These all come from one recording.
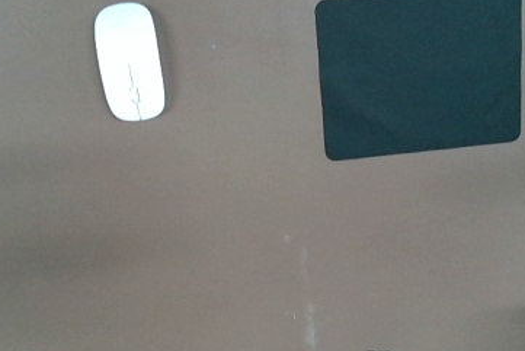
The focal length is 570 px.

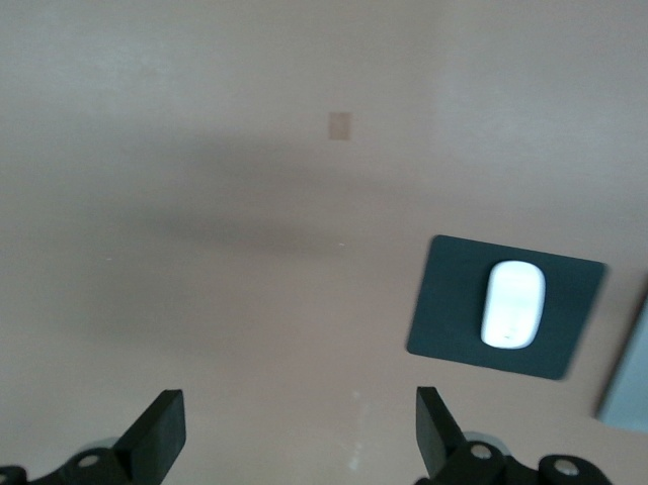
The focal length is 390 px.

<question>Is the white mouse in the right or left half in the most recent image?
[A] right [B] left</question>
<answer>A</answer>
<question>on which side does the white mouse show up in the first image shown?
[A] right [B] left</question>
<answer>B</answer>
